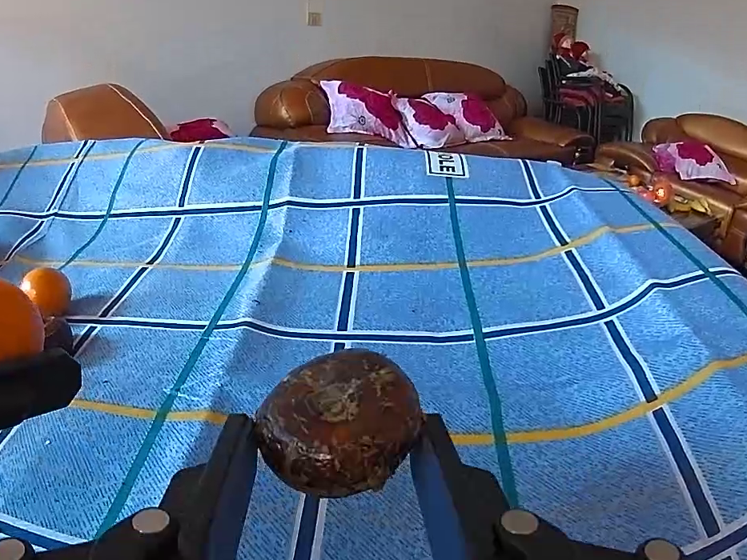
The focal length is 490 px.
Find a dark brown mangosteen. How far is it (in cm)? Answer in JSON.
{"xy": [337, 434], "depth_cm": 10.4}
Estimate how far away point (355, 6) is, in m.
2.732
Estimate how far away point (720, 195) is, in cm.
216.6
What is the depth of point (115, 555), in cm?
6.6
